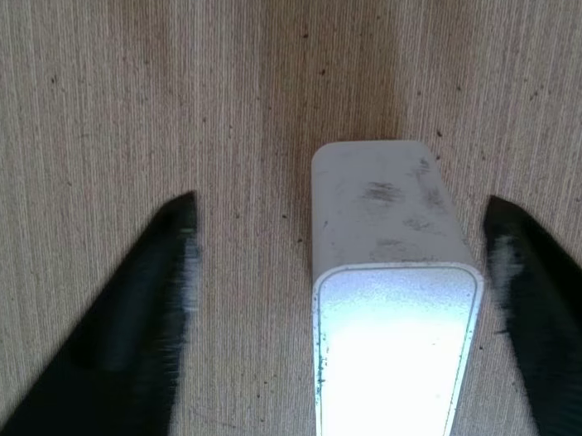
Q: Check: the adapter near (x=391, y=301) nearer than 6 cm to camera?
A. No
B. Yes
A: A.
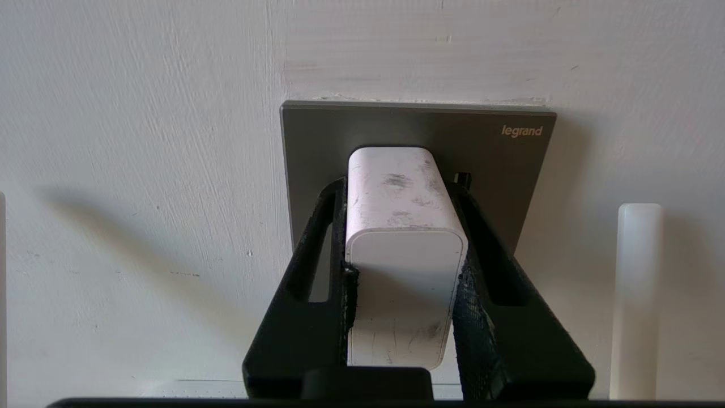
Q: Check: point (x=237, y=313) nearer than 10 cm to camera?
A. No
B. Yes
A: A.
